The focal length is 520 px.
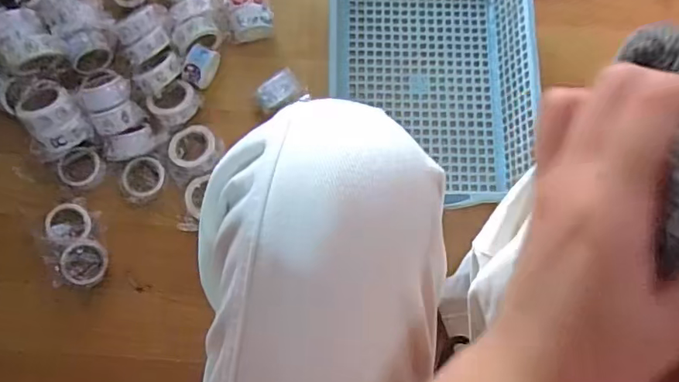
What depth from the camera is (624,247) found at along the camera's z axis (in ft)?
0.520

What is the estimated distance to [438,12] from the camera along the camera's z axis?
2.418 feet

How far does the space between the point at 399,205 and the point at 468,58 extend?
0.542 m

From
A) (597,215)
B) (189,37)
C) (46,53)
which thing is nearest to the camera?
(597,215)

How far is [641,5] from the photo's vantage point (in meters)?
0.754

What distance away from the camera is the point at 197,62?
25.42 inches

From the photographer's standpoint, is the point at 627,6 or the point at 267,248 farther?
the point at 627,6

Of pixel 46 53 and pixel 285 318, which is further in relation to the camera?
pixel 46 53

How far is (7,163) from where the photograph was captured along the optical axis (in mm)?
742

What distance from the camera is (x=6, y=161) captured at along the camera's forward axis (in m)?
0.740

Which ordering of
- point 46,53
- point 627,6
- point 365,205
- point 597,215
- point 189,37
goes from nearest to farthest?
point 597,215
point 365,205
point 46,53
point 189,37
point 627,6

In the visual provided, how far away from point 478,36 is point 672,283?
0.627 m

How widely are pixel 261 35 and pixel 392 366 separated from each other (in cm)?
55.1

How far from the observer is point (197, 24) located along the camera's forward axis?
653 mm

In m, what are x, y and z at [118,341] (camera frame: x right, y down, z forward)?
(-0.284, 0.193, 0.649)

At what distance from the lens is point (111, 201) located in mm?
638

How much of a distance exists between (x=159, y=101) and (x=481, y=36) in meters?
0.444

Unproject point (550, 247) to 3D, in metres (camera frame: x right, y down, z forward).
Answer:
(0.071, 0.019, 0.176)

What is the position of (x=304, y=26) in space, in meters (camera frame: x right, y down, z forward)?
(-0.049, -0.227, 0.718)

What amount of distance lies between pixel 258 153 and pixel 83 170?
47.9 cm

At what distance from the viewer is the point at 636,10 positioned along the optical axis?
0.752 metres

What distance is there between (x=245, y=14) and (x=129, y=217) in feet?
0.970

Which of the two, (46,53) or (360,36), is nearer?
(46,53)
